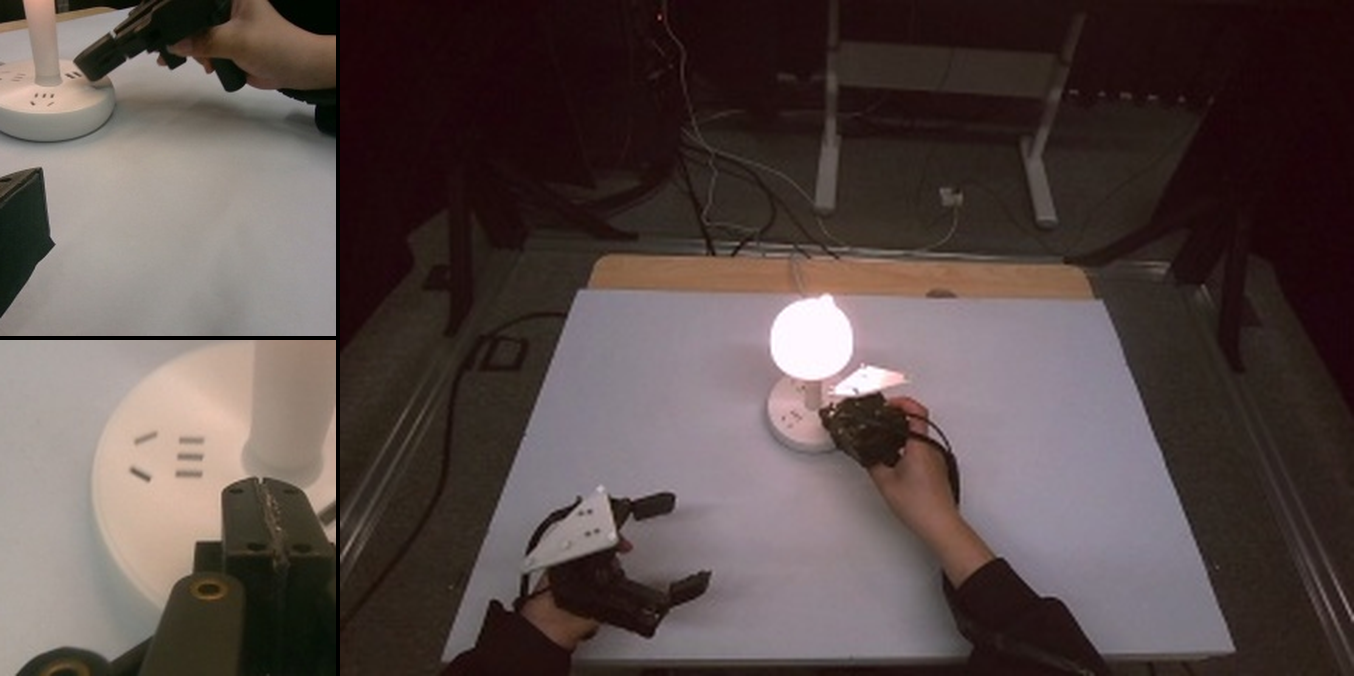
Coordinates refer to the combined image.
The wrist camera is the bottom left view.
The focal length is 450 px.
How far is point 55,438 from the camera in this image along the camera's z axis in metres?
0.183

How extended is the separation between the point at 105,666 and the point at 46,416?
14.5cm

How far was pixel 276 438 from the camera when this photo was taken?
96mm

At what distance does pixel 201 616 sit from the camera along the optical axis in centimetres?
6.8

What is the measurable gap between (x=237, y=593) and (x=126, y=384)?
0.468ft

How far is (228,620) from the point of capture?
0.218 feet

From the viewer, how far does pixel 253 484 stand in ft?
0.373

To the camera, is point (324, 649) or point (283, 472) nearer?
point (324, 649)

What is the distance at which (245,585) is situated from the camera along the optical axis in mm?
79

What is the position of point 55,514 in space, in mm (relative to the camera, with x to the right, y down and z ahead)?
(-39, 2, 165)

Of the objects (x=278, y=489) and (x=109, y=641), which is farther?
(x=109, y=641)

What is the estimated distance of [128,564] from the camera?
0.121 m

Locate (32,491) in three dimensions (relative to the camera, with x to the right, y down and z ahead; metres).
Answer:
(-0.049, -0.006, 0.171)

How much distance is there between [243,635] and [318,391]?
0.060 meters

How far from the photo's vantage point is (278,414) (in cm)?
9.2

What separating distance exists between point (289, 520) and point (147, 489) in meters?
0.054

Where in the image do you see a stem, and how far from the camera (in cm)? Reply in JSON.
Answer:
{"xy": [305, 359], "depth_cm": 9.0}

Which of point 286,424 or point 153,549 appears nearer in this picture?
point 286,424
